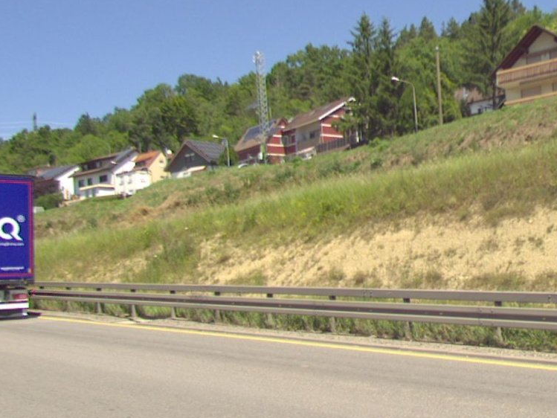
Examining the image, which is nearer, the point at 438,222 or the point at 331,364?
the point at 331,364

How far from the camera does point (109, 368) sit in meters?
11.1

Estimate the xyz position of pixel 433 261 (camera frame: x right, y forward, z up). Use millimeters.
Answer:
(3966, 18609, -1288)

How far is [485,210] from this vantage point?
19506 millimetres

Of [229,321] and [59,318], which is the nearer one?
[229,321]

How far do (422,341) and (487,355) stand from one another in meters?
2.18

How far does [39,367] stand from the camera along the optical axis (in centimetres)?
1175

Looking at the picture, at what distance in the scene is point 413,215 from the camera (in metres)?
21.7

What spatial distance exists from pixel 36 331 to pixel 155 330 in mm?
2993

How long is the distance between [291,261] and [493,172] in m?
6.87

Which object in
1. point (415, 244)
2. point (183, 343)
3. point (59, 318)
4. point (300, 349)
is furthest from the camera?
point (59, 318)

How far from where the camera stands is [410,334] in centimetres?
1266

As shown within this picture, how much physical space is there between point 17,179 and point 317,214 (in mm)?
9097

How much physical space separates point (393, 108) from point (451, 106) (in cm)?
662

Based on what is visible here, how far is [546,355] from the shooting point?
1010 cm

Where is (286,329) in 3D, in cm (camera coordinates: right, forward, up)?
(20, 1544, -242)

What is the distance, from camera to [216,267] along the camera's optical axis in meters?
26.4

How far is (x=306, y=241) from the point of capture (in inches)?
957

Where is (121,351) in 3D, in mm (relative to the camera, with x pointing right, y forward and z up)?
(-2635, 13501, -2405)

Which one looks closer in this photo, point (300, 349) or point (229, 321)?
point (300, 349)

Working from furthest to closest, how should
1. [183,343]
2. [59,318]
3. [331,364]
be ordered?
[59,318] > [183,343] > [331,364]

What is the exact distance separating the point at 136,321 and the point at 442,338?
10606mm

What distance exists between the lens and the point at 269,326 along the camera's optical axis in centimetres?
1580
